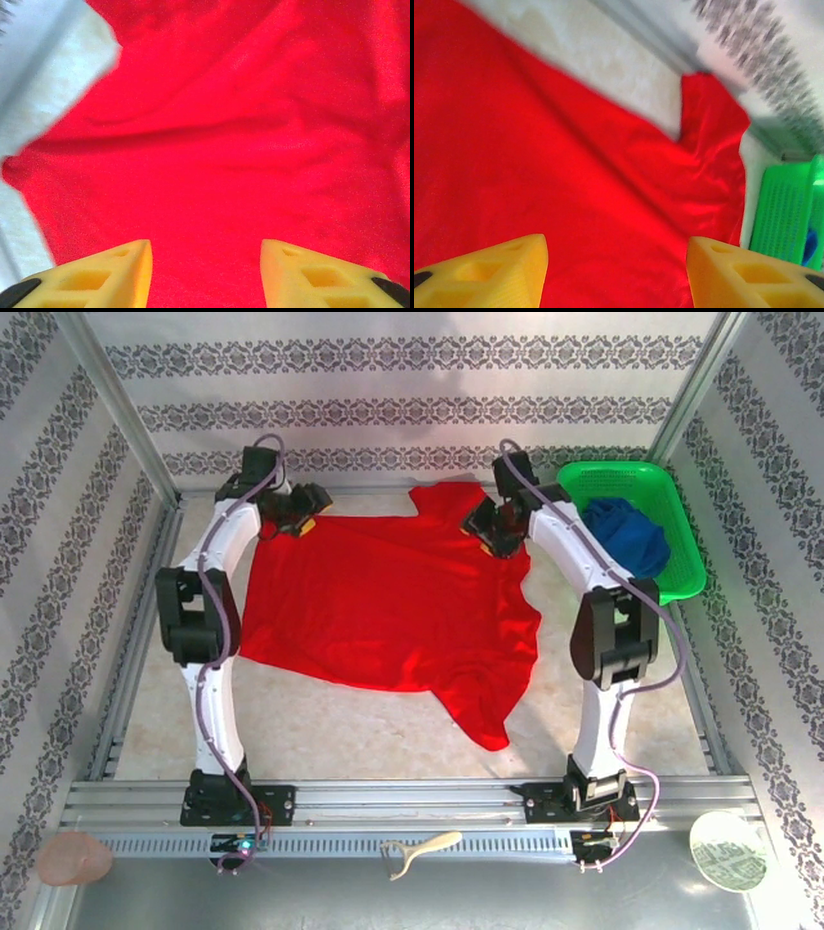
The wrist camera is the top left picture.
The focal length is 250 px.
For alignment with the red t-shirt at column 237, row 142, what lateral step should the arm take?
1.2 in right
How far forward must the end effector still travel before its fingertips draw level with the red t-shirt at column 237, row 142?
5.7 in
